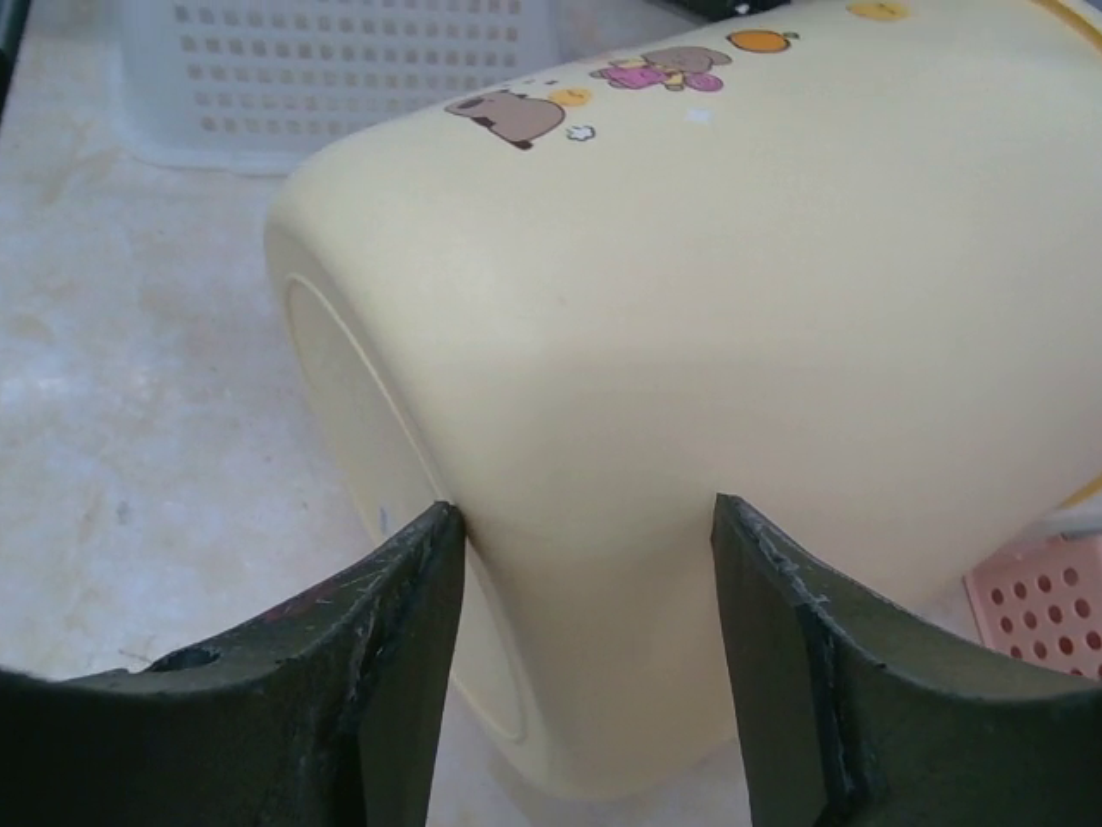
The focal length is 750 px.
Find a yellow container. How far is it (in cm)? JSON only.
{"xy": [786, 259], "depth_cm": 16.1}
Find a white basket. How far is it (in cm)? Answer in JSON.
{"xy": [253, 78], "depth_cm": 36.9}
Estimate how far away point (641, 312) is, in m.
0.147
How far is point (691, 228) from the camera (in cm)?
15.7
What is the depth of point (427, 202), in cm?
15.1
